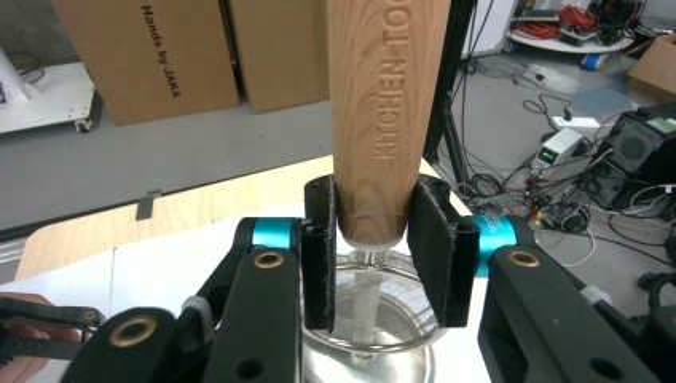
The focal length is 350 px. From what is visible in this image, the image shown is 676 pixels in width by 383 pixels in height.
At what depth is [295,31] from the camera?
5.304ft

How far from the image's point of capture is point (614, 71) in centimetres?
224.3

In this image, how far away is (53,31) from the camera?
208.2 centimetres

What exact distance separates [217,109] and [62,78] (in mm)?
918

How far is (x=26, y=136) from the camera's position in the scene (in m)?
1.684

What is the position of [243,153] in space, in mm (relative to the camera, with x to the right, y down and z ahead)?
(-438, -171, 1609)

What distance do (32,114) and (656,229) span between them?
2.756 metres

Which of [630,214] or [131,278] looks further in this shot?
[630,214]

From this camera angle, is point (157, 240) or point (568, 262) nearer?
point (157, 240)

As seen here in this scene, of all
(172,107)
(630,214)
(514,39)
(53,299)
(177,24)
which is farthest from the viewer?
(514,39)

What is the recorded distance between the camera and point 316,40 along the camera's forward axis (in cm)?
168.8

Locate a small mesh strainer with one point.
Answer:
(375, 307)

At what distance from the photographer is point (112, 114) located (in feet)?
5.480

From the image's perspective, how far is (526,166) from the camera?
1549 millimetres

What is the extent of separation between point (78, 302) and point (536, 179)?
154.7cm

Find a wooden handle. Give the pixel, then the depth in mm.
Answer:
[381,112], 81 mm

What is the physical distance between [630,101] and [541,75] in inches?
19.39

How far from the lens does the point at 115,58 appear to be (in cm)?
150.5

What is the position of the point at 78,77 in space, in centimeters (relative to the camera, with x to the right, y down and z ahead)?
(-145.2, -63.7, 192.9)
